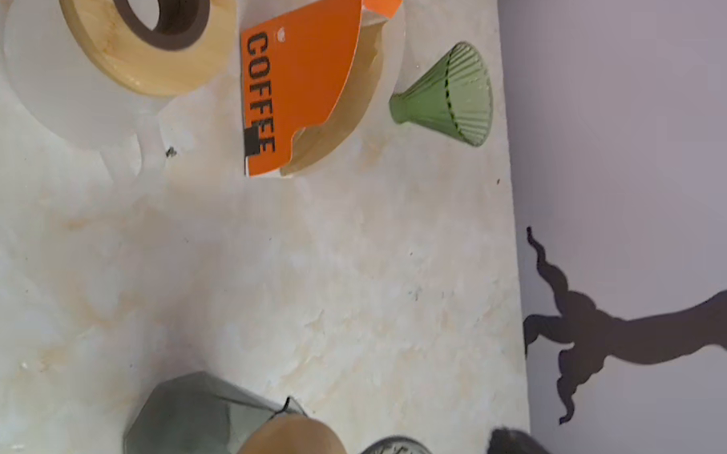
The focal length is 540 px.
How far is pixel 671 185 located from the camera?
2.569 ft

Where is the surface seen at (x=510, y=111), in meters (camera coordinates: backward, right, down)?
(-0.887, 0.212, -0.169)

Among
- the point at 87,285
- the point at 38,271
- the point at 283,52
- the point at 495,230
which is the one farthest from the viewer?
the point at 495,230

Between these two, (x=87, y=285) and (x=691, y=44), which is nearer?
(x=87, y=285)

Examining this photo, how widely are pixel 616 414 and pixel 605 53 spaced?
1.472ft

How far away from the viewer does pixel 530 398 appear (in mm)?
898

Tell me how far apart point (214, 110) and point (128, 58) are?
0.539ft

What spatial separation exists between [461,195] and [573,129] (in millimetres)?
242

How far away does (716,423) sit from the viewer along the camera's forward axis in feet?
2.55

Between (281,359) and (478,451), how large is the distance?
347mm

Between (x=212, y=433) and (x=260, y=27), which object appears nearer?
(x=212, y=433)

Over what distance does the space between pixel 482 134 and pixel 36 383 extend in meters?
0.45

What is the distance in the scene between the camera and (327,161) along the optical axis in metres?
0.50

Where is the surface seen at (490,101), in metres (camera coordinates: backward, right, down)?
(-0.591, 0.122, -0.124)

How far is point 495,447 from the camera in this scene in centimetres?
10.7

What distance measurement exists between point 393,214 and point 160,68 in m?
0.37

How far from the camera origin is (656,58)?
782 mm

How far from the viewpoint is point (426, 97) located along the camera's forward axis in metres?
0.54

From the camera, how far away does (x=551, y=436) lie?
884 millimetres

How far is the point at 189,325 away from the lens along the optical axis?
368mm

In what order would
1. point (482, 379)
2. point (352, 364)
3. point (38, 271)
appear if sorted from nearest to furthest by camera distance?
point (38, 271) < point (352, 364) < point (482, 379)

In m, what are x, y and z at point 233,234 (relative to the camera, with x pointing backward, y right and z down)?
(-0.403, -0.100, 0.005)

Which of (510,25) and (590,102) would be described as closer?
(590,102)
